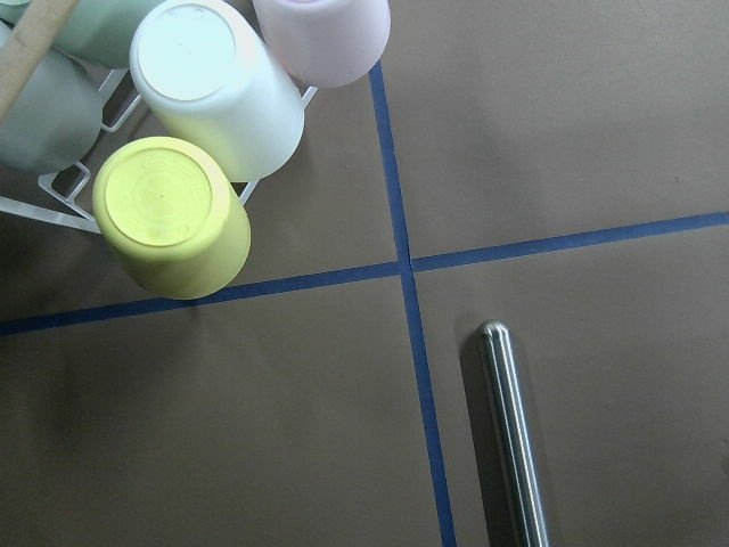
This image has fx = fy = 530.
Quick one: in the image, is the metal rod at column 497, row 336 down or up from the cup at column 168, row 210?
Down
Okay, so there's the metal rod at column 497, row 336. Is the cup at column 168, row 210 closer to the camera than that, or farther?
Closer
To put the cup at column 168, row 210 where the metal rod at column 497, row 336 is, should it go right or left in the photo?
Right
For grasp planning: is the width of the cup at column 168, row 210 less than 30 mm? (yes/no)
No
